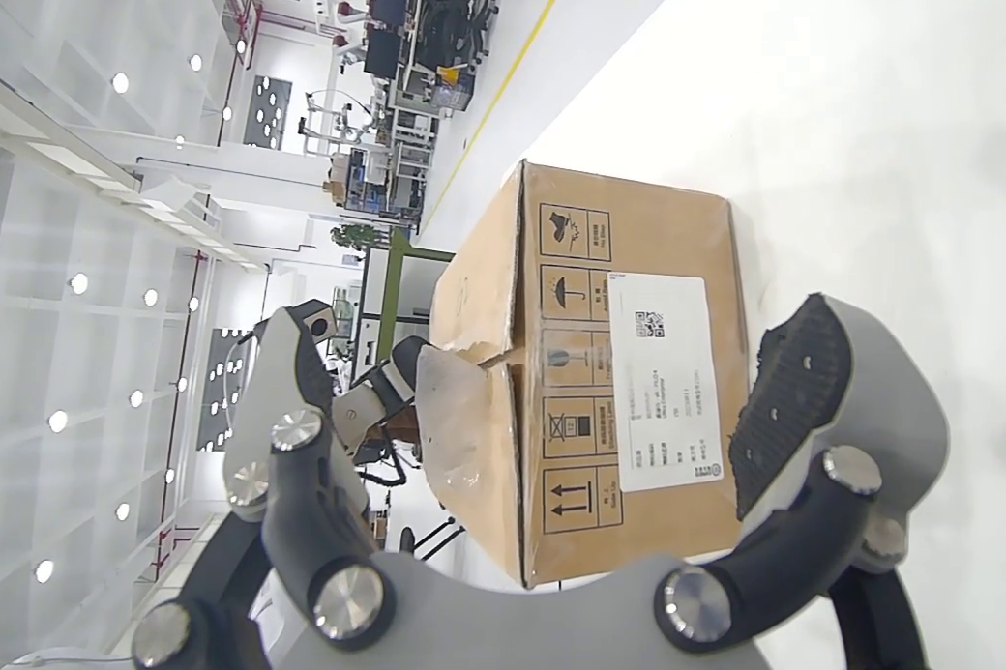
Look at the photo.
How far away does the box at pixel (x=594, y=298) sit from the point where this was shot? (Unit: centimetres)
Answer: About 27.7 centimetres from the camera.
